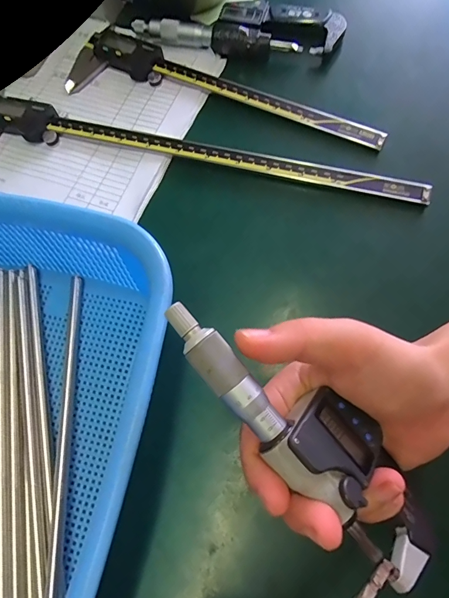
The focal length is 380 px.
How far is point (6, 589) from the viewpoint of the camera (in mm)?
211

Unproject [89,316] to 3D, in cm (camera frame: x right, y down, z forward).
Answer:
(-9.6, 1.3, 27.6)

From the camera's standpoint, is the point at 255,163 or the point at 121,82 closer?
the point at 255,163

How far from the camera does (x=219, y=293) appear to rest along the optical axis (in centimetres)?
28.8

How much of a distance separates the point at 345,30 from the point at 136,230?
0.280 meters

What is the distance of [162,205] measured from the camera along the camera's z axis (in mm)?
308

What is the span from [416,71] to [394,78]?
22 mm

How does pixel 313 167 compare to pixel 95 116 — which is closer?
pixel 313 167

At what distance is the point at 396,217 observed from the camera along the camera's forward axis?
0.947 feet

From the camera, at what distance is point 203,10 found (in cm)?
36.8

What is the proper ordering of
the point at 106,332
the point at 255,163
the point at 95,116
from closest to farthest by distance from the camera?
the point at 106,332, the point at 255,163, the point at 95,116

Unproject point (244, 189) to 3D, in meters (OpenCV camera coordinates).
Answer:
(0.016, -0.085, 0.300)

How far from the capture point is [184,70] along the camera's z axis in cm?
34.3

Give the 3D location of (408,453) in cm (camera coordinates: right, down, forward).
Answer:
(9.2, 7.7, 18.5)

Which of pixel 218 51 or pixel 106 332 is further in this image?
pixel 218 51

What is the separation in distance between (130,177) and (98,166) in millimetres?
30

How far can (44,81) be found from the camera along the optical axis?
356 mm

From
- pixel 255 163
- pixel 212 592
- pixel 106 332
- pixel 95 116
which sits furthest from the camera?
pixel 95 116

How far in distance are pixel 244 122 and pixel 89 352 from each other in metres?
0.223

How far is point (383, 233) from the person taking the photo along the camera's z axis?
11.34 inches

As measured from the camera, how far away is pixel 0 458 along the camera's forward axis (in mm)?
237

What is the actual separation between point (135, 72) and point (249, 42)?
103mm

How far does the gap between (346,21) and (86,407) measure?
15.00 inches
